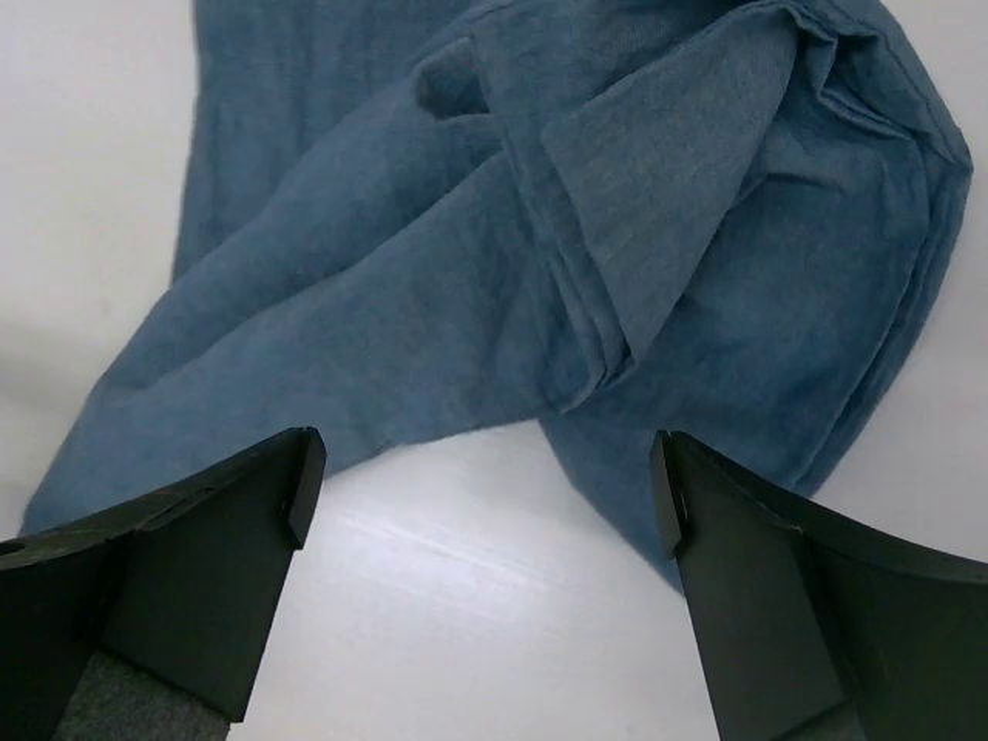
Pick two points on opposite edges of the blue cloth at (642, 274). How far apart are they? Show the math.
True size ≈ 31.8 cm
Endpoints: (177, 253), (937, 288)
Size in pixels = sqrt((937 - 177)^2 + (288 - 253)^2) = 761 px
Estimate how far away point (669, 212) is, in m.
0.183
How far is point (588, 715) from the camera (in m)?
0.270
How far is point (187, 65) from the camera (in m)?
0.276
